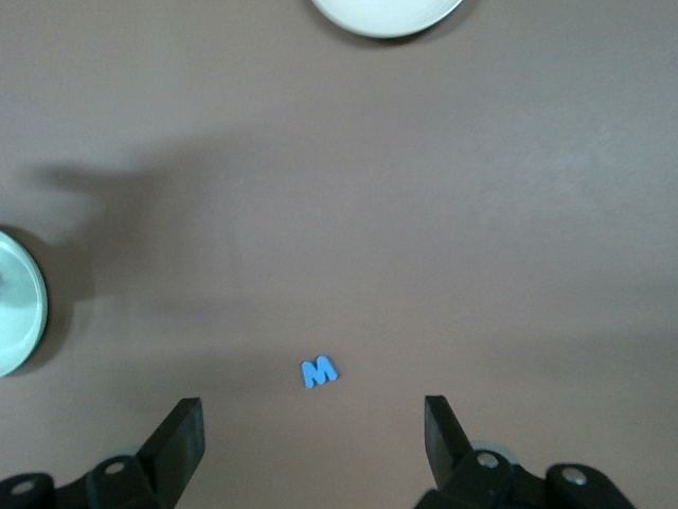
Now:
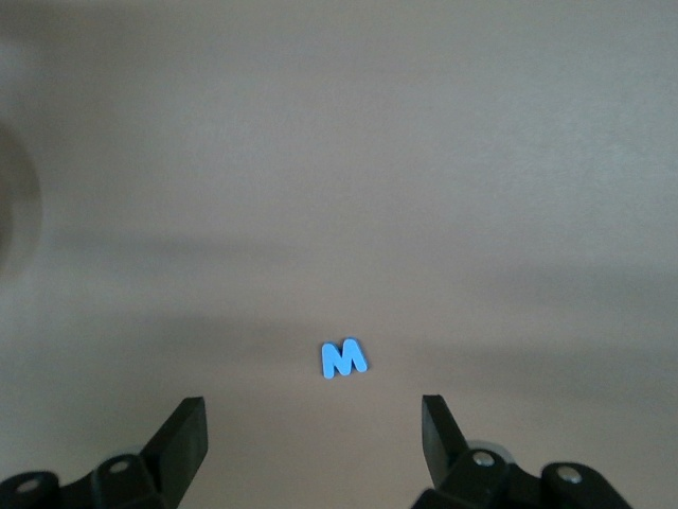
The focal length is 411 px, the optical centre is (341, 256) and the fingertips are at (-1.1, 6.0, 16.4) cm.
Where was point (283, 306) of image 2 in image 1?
[270, 338]
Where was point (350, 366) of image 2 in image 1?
[324, 376]
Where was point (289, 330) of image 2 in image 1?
[276, 355]
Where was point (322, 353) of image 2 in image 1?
[302, 369]
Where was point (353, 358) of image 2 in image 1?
[325, 370]
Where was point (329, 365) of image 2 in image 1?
[309, 377]
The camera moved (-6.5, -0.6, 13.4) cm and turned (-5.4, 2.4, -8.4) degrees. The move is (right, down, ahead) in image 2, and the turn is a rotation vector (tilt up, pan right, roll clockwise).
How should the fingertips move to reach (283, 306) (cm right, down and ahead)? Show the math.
Same point in image 1: (270, 338)
Lens distortion: small
Without the rotation = (270, 338) rotated by (5.4, -2.4, 8.4) degrees = (245, 287)
Parallax in x = 245 − 283 = -38 px
Pixels from centre = 245 − 341 = -96 px
Depth = (focal length × move right − pixels from centre × move ahead) / parallax = (411 × (-6.5) − (-96) × 13.4) / (-38) = (-2671.5 − (-1286.4)) / (-38) = -1385.1 / (-38) = 36.4 cm
Right of the camera = (x − centre x) × depth / focal length = (283 − 341) × 36.4 / 411 = -5.1 cm
Down from the camera = (y − centre y) × depth / focal length = (306 − 256) × 36.4 / 411 = 4.4 cm
From the fingertips = (right, down, depth) − fingertips = (-5.1, 4.4, 36.4) − (-1.1, 6.0, 16.4) = (-4.0, -1.6, 20.0) cm
If I closed now, would that point be between the fingertips? no
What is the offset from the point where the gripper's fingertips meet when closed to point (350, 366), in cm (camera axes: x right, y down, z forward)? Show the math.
Same point in image 1: (324, 376)
Lens distortion: small
Without the rotation = (324, 376) rotated by (5.4, -2.4, 8.4) degrees = (293, 331)
Parallax in x = 293 − 350 = -57 px
Pixels from centre = 293 − 341 = -48 px
Depth = (focal length × move right − pixels from centre × move ahead) / parallax = (411 × (-6.5) − (-48) × 13.4) / (-57) = (-2671.5 − (-643.2)) / (-57) = -2028.3 / (-57) = 35.6 cm
Right of the camera = (x − centre x) × depth / focal length = (350 − 341) × 35.6 / 411 = 0.8 cm
Down from the camera = (y − centre y) × depth / focal length = (366 − 256) × 35.6 / 411 = 9.5 cm
From the fingertips = (right, down, depth) − fingertips = (0.8, 9.5, 35.6) − (-1.1, 6.0, 16.4) = (1.9, 3.5, 19.2) cm
If I closed now, would that point be between the fingertips? no
